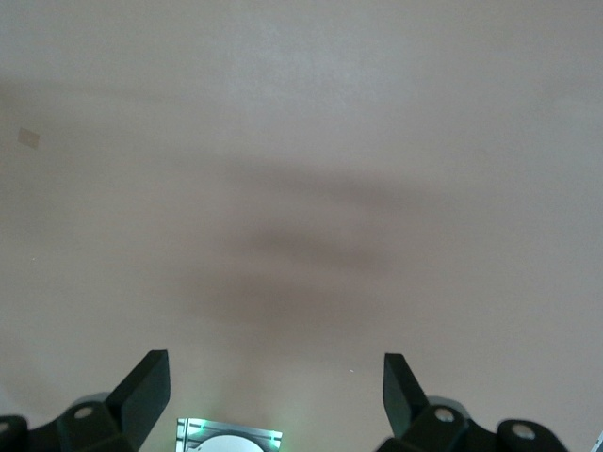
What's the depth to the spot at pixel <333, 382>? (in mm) approx. 643 millimetres
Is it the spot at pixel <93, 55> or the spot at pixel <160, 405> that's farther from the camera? the spot at pixel <93, 55>
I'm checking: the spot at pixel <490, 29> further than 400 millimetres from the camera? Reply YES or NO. YES
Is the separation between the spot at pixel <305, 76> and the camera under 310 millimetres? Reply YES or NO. NO
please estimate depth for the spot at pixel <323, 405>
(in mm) approx. 658 millimetres
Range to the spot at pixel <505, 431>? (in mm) approx. 97 millimetres
